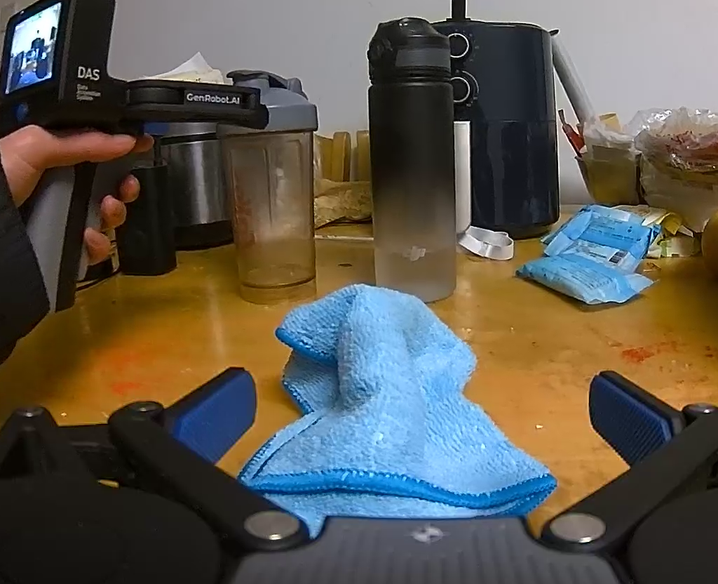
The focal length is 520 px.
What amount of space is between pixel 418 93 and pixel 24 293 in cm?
34.5

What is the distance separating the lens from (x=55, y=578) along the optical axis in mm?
45

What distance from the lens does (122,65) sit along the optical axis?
1.251 meters

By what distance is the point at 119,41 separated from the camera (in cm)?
123.3

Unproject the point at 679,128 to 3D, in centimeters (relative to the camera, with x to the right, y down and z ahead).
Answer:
(38.5, -19.4, 52.4)

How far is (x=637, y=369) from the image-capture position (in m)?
0.301

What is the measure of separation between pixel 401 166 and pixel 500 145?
0.970 ft

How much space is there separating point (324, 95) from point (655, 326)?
3.208 feet

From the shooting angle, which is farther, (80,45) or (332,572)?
(80,45)

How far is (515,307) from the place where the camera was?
0.431 meters

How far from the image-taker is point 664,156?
0.557 meters

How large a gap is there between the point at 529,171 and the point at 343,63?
0.616m

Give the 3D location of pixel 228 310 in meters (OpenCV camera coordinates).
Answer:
(-0.118, 0.018, 0.465)

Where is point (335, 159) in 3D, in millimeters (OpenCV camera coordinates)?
(-54, -283, 1103)

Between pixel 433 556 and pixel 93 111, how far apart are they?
28.2 cm

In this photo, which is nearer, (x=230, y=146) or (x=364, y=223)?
(x=230, y=146)

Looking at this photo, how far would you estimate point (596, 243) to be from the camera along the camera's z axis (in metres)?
0.576

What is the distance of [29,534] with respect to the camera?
0.167 feet

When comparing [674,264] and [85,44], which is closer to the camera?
[85,44]

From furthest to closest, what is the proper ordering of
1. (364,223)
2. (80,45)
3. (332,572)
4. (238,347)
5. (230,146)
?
(364,223) → (230,146) → (238,347) → (80,45) → (332,572)

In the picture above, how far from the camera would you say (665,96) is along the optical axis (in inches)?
38.00

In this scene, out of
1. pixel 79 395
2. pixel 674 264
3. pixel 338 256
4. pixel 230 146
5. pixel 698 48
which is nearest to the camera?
pixel 79 395

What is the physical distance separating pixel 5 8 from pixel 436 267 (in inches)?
71.25
